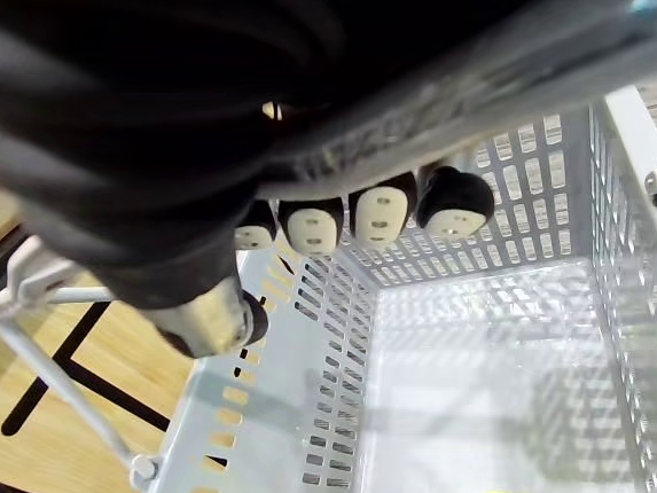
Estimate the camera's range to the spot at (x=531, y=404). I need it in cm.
Somewhere near 29.5 centimetres.
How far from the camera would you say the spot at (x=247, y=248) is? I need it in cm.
It's 11.9 centimetres away.
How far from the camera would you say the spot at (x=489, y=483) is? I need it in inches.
The spot at (x=489, y=483) sits about 11.0 inches away.
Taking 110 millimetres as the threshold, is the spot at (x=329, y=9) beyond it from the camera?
no
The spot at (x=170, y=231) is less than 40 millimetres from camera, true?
no
